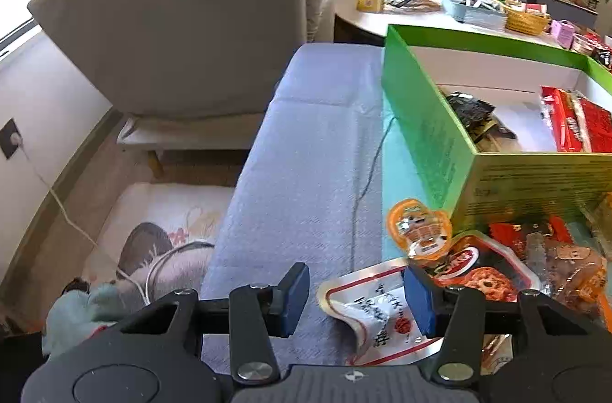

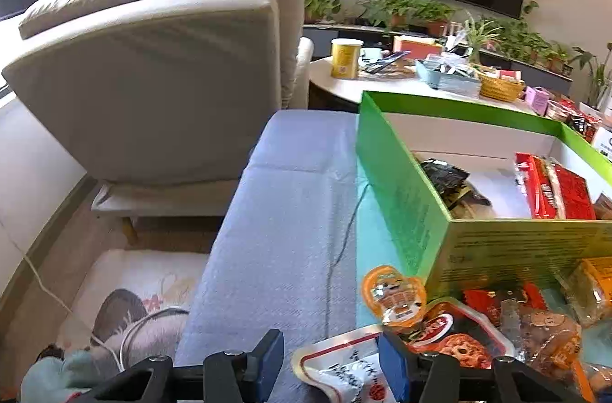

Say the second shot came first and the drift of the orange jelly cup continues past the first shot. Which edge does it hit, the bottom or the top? the top
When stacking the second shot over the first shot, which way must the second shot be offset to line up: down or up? up
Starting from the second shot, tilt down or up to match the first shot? down
